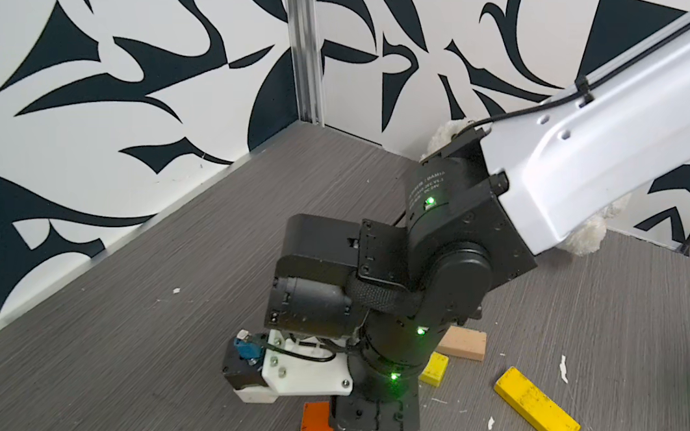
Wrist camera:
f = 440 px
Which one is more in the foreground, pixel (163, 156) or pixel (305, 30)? Pixel (163, 156).
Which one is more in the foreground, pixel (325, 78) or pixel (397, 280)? Pixel (397, 280).
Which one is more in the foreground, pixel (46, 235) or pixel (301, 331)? Pixel (301, 331).
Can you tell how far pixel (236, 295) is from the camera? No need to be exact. 565 mm.
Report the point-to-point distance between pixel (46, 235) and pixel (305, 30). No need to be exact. 498 mm.
